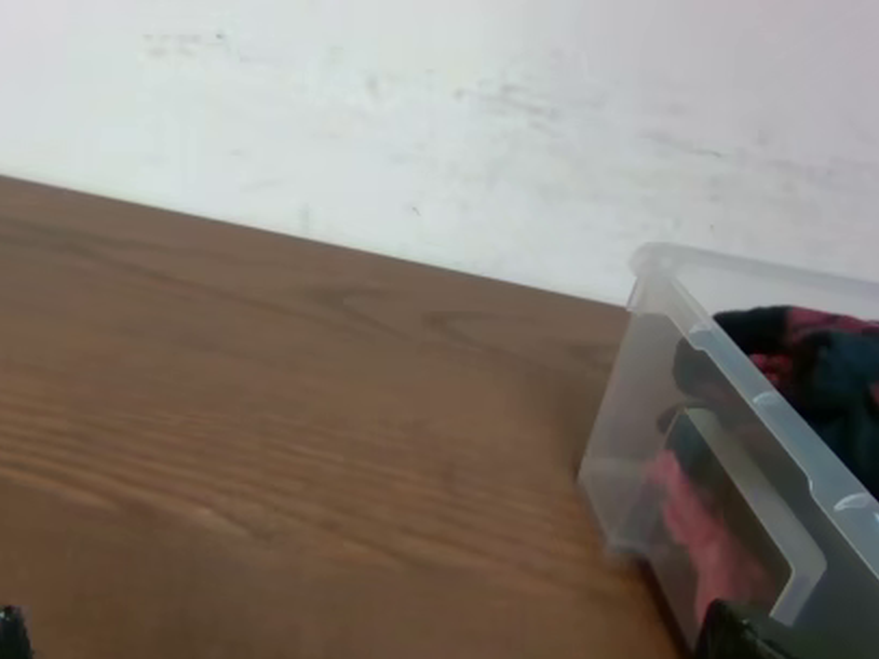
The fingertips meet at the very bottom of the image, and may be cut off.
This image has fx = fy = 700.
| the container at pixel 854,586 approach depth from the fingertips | 8.6 centimeters |
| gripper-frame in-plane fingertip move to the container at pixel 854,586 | right: 14.8 centimeters, down: 6.8 centimeters |
